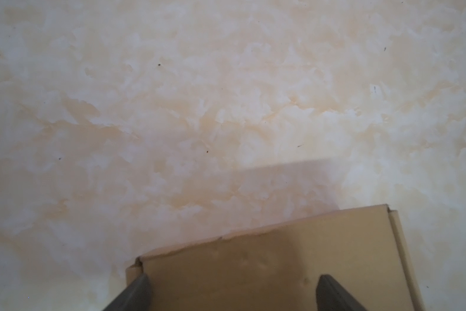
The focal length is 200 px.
Straight-line range from the fingertips to the cardboard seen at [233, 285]: one centimetre.
